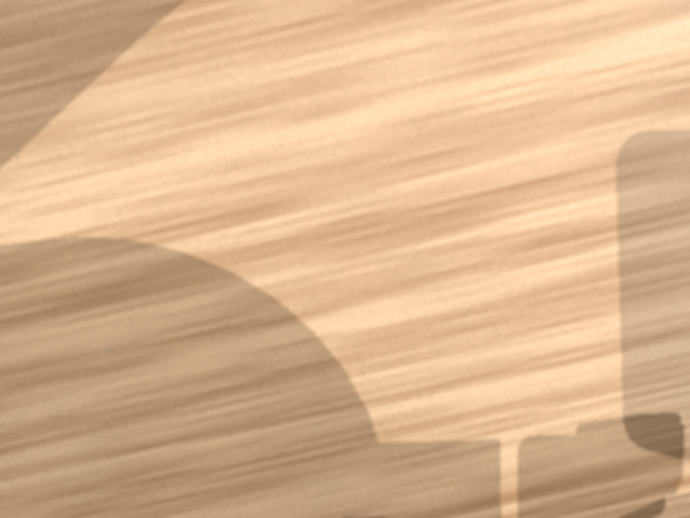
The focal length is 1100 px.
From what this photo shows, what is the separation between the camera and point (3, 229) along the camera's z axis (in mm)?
148

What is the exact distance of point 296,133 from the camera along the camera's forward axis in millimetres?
141

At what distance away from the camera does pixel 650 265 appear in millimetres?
142

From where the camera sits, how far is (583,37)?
134mm

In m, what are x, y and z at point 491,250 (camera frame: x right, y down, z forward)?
(0.019, -0.001, 0.143)

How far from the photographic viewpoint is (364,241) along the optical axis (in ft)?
0.473

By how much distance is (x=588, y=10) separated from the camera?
133 mm

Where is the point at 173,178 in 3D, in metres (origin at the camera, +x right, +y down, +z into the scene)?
(-0.022, -0.010, 0.144)

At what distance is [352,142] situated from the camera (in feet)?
0.461

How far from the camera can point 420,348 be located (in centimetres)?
14.8

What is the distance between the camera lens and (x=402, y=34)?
0.136 metres
